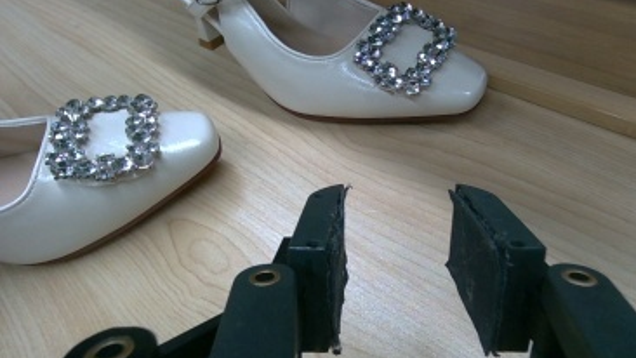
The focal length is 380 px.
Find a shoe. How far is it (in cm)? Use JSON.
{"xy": [75, 195], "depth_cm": 15.5}
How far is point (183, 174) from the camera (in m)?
0.179
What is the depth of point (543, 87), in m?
0.211
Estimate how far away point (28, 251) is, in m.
0.164
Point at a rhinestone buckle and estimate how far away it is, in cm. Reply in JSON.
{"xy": [108, 167], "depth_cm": 15.7}
